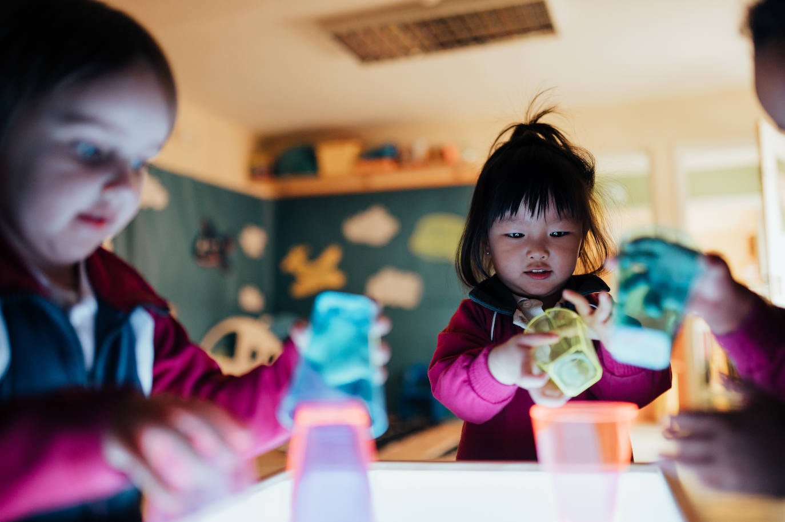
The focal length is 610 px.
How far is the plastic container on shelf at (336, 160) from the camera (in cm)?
344.9
